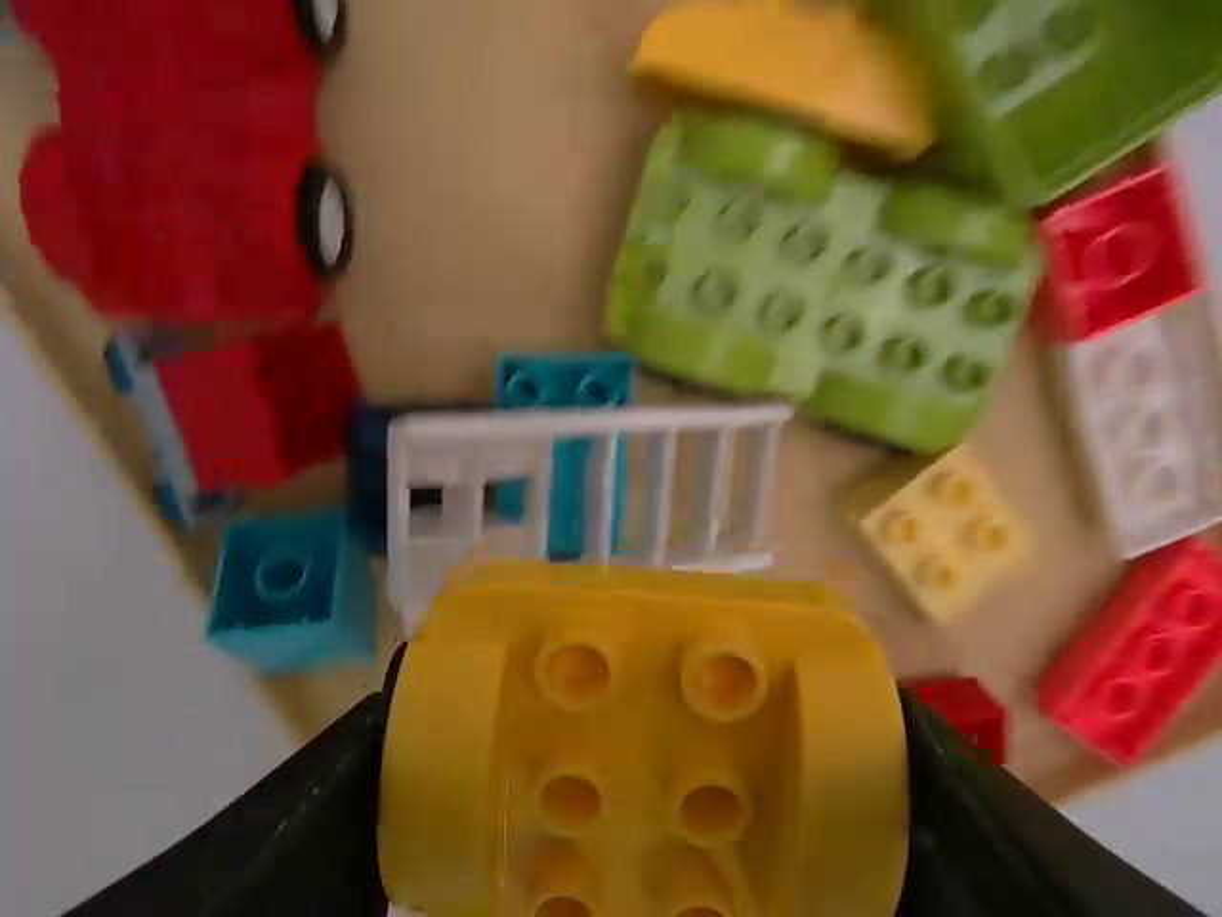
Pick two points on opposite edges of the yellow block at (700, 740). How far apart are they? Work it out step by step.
Actual size ~ 5.5 cm
Opposite edges: (386, 740), (904, 740)
Size in the image = 904 - 386 = 518 px
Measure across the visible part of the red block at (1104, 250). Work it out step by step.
Actual size ~ 3.2 cm
Opposite edges: (1084, 199), (1132, 320)
Size in the image = sqrt((1132 - 1084)**2 + (320 - 199)**2) = 130 px
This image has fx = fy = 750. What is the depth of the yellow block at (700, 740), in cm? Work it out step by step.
Depth = focal length * actual size / size in the image = 750 * 5.5 / 518 = 8.0 cm
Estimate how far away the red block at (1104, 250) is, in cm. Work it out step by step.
Depth = focal length * actual size / size in the image = 750 * 3.2 / 130 = 18.5 cm
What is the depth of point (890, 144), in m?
0.159
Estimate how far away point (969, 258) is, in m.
0.171
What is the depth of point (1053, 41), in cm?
16.2
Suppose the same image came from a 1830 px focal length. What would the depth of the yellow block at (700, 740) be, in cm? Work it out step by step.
Depth = focal length * actual size / size in the image = 1830 * 5.5 / 518 = 19.4 cm
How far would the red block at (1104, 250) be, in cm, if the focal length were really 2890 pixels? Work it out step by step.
Depth = focal length * actual size / size in the image = 2890 * 3.2 / 130 = 71.1 cm
